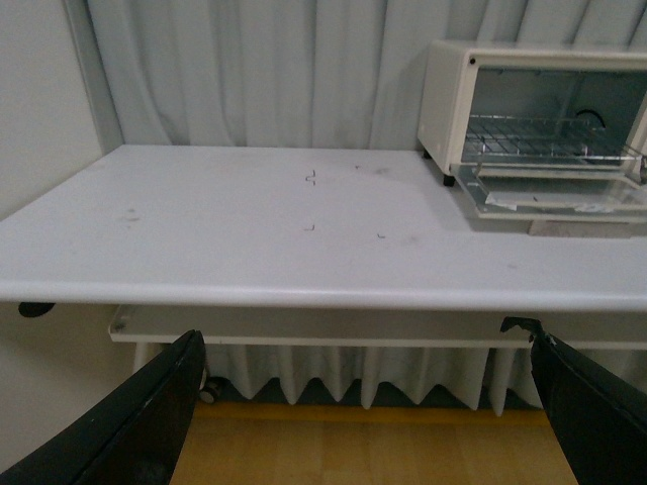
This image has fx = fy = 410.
<question>Please compare the oven @ (445, 96) and pixel (413, 92) and say which is nearer to the camera.</question>
<answer>oven @ (445, 96)</answer>
<question>Determine the distance from the oven @ (445, 96) to pixel (19, 209). (Unit: inches) Digits only.</question>
<answer>25.4</answer>
<question>I'm trying to tell which is farther from the camera, pixel (195, 296) or pixel (85, 71).</question>
<answer>pixel (85, 71)</answer>
<question>how far pixel (364, 52) from pixel (484, 181)
(Unit: inches) Digits only.</question>
<answer>12.5</answer>
